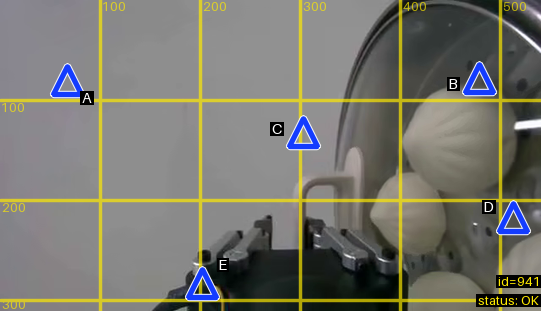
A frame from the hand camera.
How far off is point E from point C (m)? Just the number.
0.41
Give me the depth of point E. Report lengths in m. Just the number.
0.14
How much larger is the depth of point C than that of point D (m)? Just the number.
0.34
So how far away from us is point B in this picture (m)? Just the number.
0.20
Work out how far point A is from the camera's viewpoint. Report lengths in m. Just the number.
0.51
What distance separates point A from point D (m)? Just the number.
0.66
